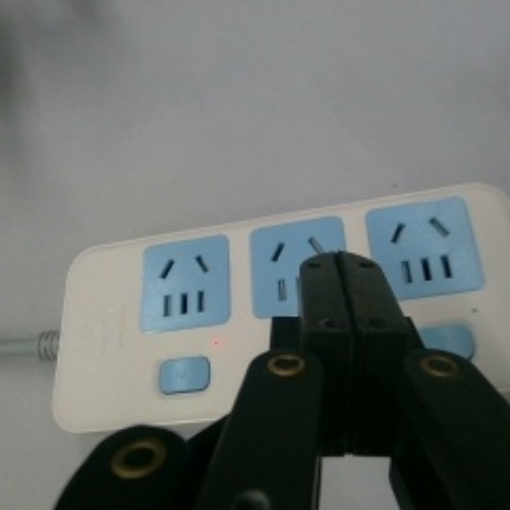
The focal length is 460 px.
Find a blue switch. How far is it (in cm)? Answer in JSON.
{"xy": [183, 375], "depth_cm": 15.4}
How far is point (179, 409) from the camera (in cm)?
15.1
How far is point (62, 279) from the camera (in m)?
0.216
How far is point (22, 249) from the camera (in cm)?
22.9
